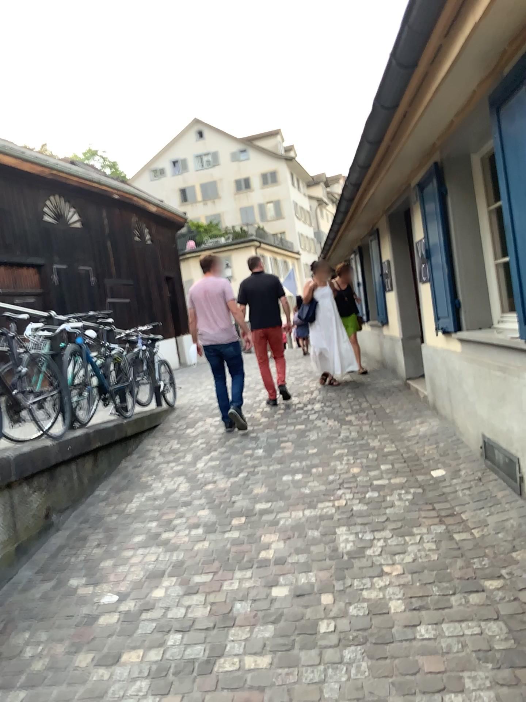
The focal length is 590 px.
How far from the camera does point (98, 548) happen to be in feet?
12.0

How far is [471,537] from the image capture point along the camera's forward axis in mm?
3076

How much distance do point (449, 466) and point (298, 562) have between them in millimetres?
1537

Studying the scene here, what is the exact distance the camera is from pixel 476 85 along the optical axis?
300cm

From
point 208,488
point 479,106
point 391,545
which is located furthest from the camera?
point 208,488

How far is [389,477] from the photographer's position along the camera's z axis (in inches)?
162

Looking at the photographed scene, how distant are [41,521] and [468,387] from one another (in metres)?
3.05

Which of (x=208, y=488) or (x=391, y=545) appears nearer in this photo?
(x=391, y=545)

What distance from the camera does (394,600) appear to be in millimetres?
2619

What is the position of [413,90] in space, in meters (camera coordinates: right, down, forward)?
(0.83, -1.43, 3.25)

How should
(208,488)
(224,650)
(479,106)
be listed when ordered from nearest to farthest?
(224,650) → (479,106) → (208,488)

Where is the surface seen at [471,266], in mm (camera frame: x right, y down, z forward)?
(1480, -592, 4180)

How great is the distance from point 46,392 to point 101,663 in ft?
7.48

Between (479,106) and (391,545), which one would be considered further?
(479,106)

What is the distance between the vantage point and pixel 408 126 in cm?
384

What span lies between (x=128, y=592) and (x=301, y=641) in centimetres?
105

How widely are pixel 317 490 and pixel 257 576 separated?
114 centimetres

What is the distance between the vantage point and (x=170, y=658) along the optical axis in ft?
7.99

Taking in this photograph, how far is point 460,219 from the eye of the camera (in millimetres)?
4234

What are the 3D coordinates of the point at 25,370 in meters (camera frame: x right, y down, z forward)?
(-1.61, 0.14, 3.93)

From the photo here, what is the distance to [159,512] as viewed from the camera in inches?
161

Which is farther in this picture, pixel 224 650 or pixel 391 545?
pixel 391 545

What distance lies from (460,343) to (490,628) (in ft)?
7.10
